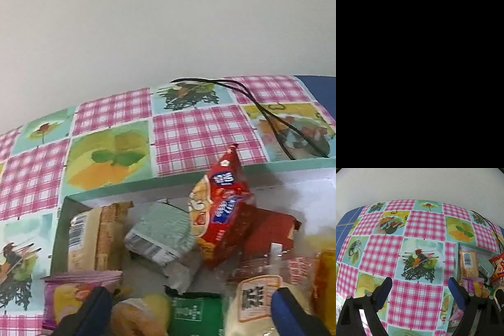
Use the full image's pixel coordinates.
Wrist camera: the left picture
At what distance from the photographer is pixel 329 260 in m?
0.137

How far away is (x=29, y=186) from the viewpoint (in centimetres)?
30.8

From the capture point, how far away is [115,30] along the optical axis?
0.362 meters

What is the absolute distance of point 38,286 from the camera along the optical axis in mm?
213

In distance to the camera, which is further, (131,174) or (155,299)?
(131,174)

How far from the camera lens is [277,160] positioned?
0.883 ft

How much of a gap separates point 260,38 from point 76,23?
304mm

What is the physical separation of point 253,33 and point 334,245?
37.2cm

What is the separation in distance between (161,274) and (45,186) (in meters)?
0.198

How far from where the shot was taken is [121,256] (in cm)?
20.3

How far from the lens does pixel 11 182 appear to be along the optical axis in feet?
1.061

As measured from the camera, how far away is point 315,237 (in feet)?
0.647

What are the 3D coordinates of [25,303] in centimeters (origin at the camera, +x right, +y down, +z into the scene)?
(-15.1, 12.8, 20.0)

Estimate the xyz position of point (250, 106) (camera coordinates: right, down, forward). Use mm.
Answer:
(115, -92, 345)

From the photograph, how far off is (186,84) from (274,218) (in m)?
0.286

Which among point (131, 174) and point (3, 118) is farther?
point (3, 118)
